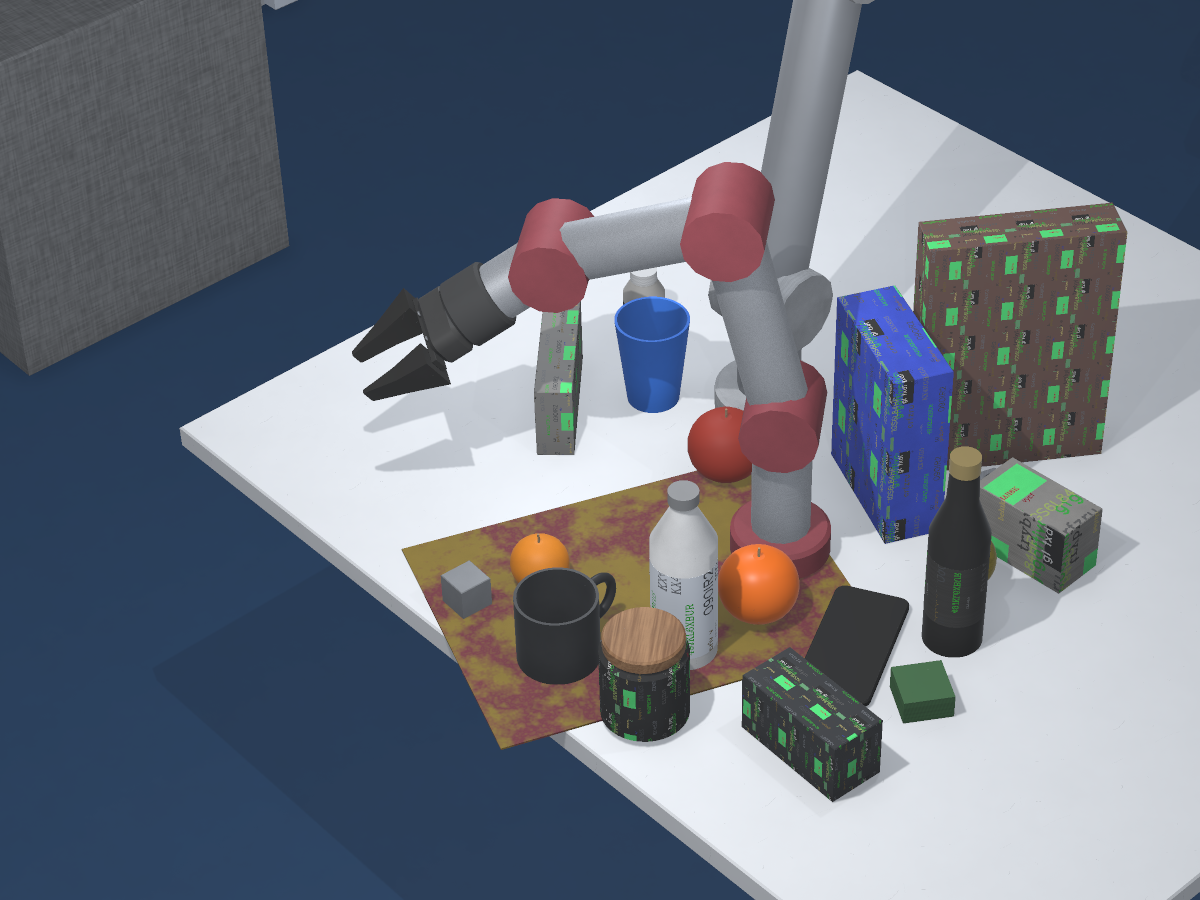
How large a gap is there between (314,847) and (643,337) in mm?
1080

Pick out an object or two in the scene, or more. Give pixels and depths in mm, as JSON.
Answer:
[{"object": "phone", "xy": [857, 639], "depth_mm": 2717}, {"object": "mug", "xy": [559, 623], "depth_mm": 2642}]

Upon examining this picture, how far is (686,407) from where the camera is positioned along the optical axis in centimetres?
302.3

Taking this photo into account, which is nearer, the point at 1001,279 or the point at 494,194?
the point at 1001,279

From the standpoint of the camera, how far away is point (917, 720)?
264.1 centimetres

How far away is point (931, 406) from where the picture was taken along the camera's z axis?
107.93 inches

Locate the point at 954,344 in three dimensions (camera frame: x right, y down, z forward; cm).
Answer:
(36.2, -10.8, 282.2)

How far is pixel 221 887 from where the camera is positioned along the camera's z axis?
12.155 feet

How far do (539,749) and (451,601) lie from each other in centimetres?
115.4

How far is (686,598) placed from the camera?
2.640 meters

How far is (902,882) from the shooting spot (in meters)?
2.486

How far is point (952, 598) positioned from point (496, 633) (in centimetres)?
45.3

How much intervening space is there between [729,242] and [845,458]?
434mm

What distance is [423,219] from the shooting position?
491.0 cm

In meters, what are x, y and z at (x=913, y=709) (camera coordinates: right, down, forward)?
(0.298, 0.247, 2.631)

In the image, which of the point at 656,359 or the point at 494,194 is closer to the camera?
the point at 656,359

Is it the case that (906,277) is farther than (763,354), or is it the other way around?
(906,277)

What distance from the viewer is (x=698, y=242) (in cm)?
255.4
